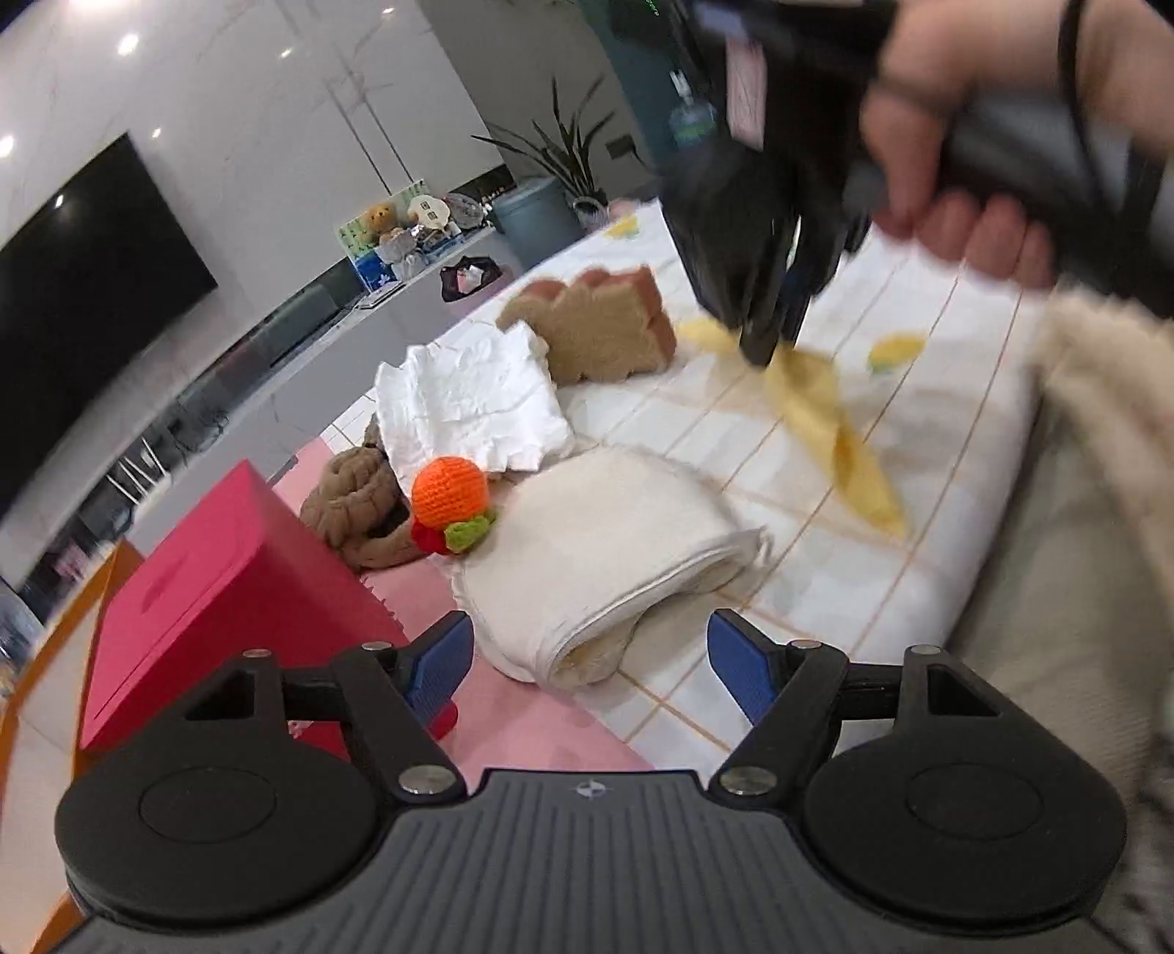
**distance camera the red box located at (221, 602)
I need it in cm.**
14.4 centimetres

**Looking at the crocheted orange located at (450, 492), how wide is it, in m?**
0.042 metres

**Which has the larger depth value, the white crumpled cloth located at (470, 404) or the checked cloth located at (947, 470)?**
The white crumpled cloth

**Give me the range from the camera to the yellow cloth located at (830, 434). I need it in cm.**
22.5 centimetres

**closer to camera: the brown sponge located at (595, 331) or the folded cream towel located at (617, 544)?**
The folded cream towel

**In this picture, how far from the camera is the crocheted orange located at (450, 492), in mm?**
269 millimetres

